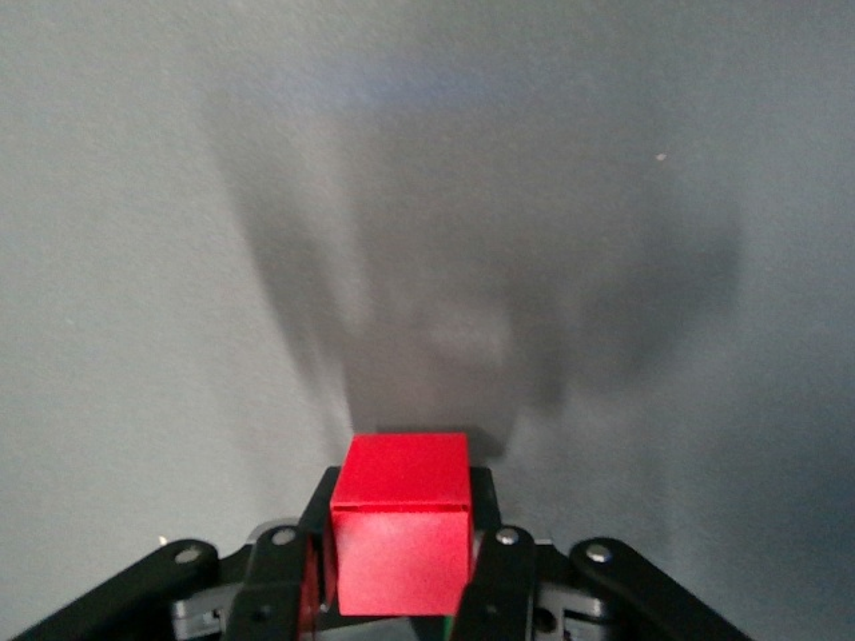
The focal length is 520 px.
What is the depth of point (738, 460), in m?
0.168
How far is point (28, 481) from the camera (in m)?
0.188
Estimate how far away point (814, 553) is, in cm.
17.8
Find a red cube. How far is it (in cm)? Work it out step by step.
Location: (402, 497)
Edge pixels: (400, 434), (400, 614)
Size in the image = 614 − 434 = 180 px
True size ≈ 4.7 cm
Depth = focal length × true size ÷ size in the image = 520 × 4.7 ÷ 180 = 13.6 cm
